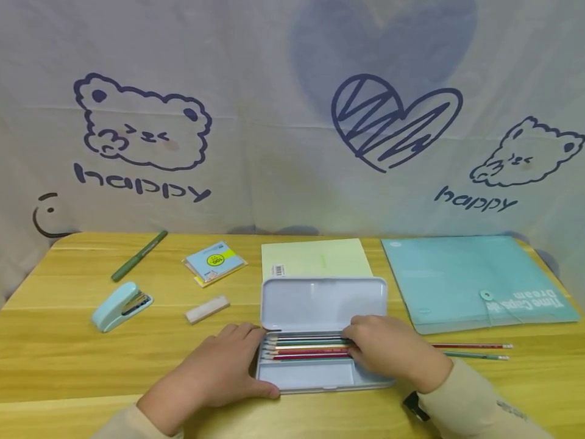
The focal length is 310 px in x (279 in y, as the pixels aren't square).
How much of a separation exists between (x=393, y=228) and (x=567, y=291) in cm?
38.1

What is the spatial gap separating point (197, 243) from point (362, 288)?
0.345m

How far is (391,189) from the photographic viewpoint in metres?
0.550

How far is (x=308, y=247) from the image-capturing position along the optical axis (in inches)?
24.99

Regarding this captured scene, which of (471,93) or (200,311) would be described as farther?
(200,311)

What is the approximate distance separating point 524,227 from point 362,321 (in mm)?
498

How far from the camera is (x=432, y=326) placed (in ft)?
1.629

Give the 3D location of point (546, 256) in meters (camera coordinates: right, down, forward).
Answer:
(0.576, 0.093, 0.629)

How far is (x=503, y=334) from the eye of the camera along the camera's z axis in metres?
0.488

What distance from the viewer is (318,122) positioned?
45.3cm

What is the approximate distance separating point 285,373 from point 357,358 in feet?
0.347

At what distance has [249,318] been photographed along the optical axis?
50.5 cm

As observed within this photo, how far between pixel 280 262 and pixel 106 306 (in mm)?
277

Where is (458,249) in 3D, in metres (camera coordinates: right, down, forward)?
(0.367, 0.074, 0.637)

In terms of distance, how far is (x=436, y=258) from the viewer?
613mm

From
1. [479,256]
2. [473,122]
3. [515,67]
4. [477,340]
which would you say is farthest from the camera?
[479,256]

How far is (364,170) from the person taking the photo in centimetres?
51.4

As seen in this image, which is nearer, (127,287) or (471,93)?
(471,93)

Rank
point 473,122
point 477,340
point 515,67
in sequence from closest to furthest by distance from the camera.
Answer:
point 515,67, point 473,122, point 477,340

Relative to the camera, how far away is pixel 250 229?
66.0 centimetres

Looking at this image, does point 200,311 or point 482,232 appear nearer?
point 200,311

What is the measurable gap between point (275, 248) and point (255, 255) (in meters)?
0.044

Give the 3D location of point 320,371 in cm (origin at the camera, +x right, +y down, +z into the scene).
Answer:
(4.1, 24.4, 44.2)
